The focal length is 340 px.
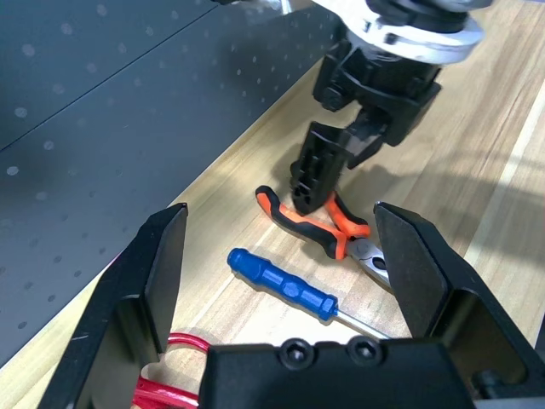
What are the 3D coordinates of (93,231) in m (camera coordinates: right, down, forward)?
(-0.146, 0.020, 0.274)

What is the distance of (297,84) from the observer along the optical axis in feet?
1.53

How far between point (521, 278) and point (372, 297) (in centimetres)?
12.0

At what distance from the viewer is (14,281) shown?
0.769 ft

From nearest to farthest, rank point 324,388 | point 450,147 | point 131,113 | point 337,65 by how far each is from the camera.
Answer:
point 324,388, point 337,65, point 131,113, point 450,147

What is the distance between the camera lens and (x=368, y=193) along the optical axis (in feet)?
1.09

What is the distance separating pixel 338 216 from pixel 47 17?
243 millimetres

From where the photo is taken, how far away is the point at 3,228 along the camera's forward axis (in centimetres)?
21.5

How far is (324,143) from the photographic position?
0.582 feet

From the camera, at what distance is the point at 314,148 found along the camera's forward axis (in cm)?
18.5

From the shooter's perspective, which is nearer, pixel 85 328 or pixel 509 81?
pixel 85 328

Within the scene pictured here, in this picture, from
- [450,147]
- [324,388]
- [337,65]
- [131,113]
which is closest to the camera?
[324,388]

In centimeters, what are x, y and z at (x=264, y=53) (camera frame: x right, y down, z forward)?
(-0.9, -17.3, 37.9)

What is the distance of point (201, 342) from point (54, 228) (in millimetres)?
137

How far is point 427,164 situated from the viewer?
0.35m

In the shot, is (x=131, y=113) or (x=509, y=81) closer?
(x=131, y=113)

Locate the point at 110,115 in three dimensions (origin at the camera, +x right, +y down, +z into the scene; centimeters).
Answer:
(-11.9, -6.7, 24.7)

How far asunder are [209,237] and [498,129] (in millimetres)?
333

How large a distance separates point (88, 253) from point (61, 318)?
5.8 centimetres

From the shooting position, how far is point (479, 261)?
27.5 cm

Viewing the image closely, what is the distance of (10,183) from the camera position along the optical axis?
0.683ft

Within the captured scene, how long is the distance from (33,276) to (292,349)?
257 mm

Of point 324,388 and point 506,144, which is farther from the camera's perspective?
point 506,144
